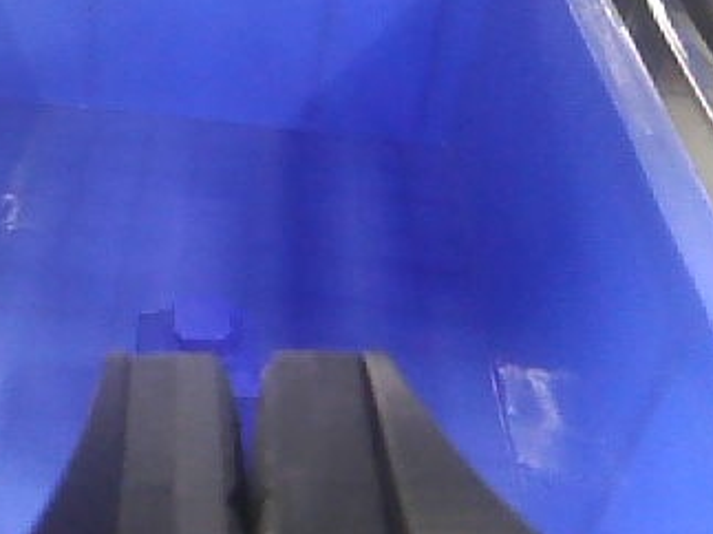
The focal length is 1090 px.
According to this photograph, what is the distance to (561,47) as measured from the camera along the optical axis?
0.489 m

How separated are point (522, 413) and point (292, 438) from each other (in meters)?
0.410

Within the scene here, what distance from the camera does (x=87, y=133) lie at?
0.628 metres

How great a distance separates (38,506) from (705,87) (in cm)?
57.9

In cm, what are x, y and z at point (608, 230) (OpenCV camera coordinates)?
(9.3, -1.4, 42.4)

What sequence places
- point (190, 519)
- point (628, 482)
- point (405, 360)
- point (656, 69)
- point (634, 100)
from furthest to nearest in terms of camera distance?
point (656, 69), point (405, 360), point (634, 100), point (628, 482), point (190, 519)

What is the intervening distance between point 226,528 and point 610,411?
33.9 centimetres

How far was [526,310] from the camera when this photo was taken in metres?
0.507

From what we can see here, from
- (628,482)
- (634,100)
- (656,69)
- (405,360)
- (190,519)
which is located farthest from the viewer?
(656,69)

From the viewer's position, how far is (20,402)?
1.560ft

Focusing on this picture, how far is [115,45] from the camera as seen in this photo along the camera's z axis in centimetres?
62.4

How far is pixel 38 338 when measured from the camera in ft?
1.658

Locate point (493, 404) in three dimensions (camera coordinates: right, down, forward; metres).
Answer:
(0.061, 0.061, 0.518)

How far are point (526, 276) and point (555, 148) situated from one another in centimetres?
6.1

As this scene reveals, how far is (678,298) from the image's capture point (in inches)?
14.24

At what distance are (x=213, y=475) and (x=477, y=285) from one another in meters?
0.488

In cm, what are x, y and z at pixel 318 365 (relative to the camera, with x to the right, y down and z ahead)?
(-0.4, 1.0, 11.0)

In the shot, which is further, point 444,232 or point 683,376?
point 444,232

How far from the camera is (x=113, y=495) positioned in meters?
0.090

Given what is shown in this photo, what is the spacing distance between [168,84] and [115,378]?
1.818 ft

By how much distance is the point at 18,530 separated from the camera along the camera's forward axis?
0.432 m

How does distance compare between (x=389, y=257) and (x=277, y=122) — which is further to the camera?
(x=277, y=122)

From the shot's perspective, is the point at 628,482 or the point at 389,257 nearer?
the point at 628,482
